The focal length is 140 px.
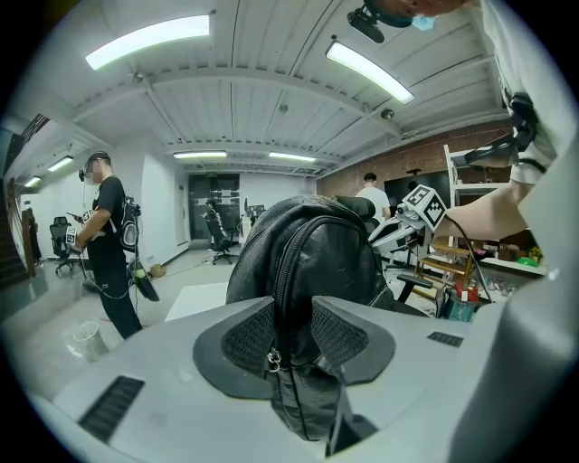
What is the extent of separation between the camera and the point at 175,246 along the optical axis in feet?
10.263

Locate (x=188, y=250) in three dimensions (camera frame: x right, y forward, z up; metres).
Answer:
(-3.389, 3.826, -0.652)

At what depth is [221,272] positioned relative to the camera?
2446 mm

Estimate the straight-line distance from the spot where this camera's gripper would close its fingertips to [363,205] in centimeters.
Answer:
89.6

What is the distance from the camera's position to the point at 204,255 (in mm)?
3437

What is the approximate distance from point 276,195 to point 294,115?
9.455 feet

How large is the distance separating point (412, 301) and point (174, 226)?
208.20 inches

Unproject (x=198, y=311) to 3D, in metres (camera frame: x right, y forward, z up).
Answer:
(-0.276, 0.322, -0.237)

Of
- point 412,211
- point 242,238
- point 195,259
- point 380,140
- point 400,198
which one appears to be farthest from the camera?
point 195,259

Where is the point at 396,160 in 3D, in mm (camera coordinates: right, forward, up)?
(2235, 2346, 1521)

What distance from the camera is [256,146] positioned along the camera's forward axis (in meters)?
3.058

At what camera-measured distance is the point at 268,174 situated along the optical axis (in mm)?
4561

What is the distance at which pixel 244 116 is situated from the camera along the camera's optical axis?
6.540 ft

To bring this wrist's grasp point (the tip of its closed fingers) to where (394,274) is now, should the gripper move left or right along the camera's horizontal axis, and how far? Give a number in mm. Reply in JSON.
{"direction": "right", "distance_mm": 1795}

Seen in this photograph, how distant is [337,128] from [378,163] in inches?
50.39

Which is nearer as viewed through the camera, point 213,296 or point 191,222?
point 213,296

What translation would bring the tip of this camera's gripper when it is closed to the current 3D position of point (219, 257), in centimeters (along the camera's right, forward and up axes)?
(-177.5, 294.1, -58.2)

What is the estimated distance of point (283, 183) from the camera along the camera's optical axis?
15.637ft

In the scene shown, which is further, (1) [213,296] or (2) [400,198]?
(2) [400,198]

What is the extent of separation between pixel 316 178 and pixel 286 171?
1182 mm

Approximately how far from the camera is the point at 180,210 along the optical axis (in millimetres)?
3564

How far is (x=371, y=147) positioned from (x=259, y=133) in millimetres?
2778

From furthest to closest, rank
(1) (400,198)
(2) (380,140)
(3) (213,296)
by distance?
(2) (380,140) → (1) (400,198) → (3) (213,296)

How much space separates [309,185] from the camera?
5.015 m

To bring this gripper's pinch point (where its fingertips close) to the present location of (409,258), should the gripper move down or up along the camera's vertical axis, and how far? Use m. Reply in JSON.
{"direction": "down", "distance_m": 0.459}

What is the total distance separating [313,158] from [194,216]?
13.939 feet

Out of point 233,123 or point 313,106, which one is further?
point 233,123
